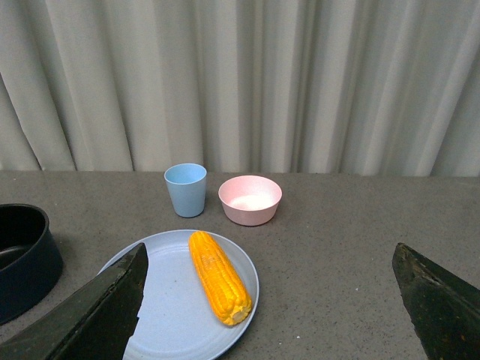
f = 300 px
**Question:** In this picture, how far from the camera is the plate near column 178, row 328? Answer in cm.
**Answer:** 37.2

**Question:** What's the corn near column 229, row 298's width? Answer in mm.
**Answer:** 44

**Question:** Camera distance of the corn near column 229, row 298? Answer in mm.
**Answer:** 355

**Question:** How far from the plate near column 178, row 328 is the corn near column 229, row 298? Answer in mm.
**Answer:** 80

